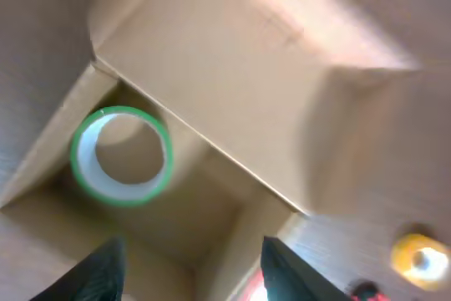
<question>How should I move, left or right, to get my gripper in line with the green-edged tape roll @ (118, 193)?</question>
<answer>Left</answer>
<question>Along the approach direction, how far is the green-edged tape roll past the fingertips? Measure in m.</question>
<answer>0.164 meters</answer>
